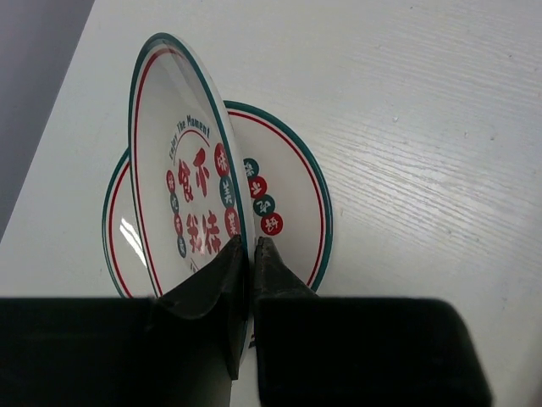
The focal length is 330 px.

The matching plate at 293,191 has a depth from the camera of 0.261 m.
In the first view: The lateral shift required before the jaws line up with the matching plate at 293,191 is 0.027 m right.
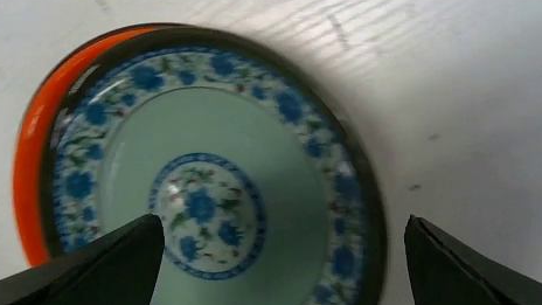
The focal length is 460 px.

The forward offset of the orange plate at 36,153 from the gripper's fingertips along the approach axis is 0.048 m.
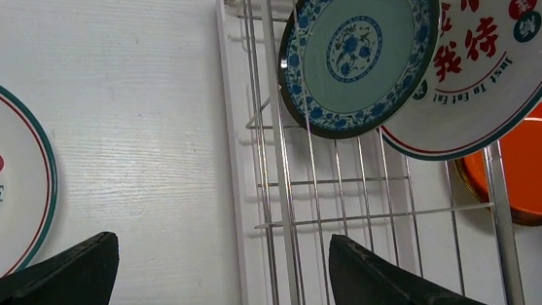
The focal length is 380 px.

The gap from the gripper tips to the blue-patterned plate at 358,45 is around 0.248 m.
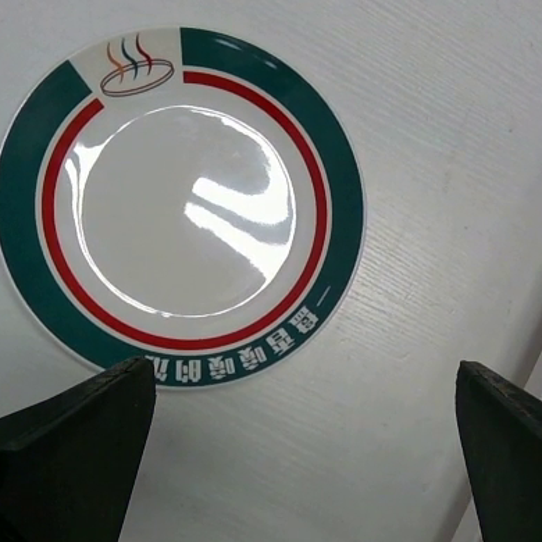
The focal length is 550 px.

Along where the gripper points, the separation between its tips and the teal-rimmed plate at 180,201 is 0.163 m.
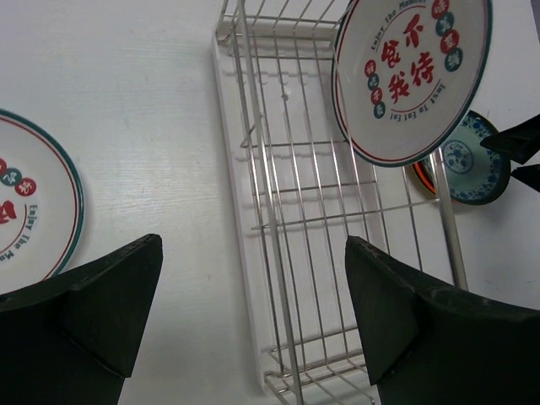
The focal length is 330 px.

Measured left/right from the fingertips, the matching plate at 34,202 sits 0.222 m left.
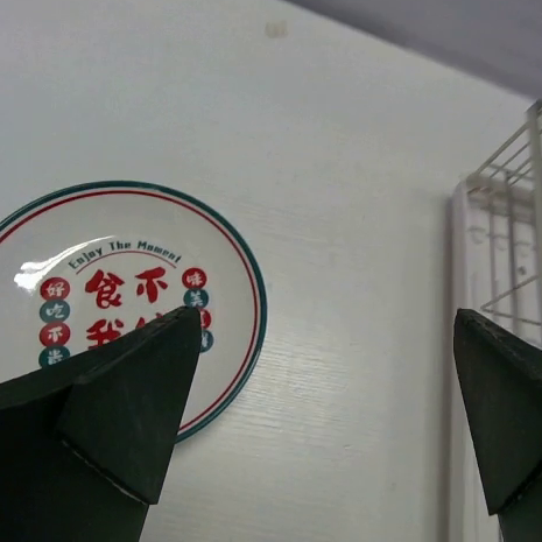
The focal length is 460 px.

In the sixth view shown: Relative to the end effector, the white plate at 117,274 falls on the left.
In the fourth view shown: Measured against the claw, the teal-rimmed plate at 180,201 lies left.
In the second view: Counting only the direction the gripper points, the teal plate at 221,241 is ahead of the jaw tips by 0.018 m.
